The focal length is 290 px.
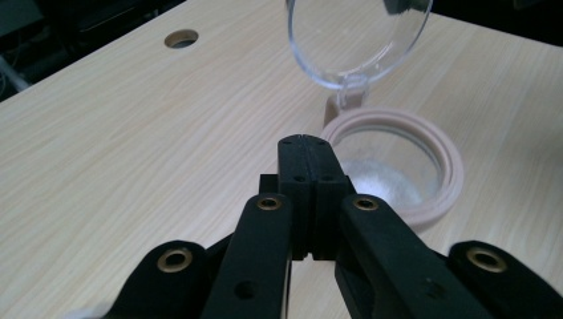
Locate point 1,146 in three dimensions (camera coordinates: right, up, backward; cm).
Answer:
(-30.0, 1.4, -30.7)

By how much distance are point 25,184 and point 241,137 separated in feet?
0.695

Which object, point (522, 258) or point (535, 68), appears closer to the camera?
point (522, 258)

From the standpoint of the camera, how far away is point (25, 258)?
9.16 inches

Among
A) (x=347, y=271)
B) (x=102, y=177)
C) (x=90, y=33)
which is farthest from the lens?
(x=90, y=33)

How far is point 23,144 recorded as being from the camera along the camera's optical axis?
0.308m

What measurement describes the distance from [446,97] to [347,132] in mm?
201

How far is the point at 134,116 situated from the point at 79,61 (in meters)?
0.159

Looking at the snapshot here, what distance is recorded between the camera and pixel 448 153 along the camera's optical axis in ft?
0.521

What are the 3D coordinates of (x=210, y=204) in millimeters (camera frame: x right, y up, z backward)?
(-62, -39, -252)

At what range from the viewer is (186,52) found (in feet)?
1.282

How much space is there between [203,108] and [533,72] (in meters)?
0.380

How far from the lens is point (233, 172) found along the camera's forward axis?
0.270 metres

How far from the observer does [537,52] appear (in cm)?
34.9

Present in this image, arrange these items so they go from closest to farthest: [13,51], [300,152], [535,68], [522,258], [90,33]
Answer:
[300,152], [522,258], [535,68], [90,33], [13,51]

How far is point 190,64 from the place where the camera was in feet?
1.228

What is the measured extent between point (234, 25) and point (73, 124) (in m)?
0.249

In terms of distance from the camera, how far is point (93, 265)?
226mm

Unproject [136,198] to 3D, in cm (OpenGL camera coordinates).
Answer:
(-13.2, -3.5, -26.0)

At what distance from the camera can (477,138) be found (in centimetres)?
27.8

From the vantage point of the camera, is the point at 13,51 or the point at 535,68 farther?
the point at 13,51

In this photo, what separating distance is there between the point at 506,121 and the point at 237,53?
1.046ft

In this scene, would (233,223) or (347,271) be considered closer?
(347,271)
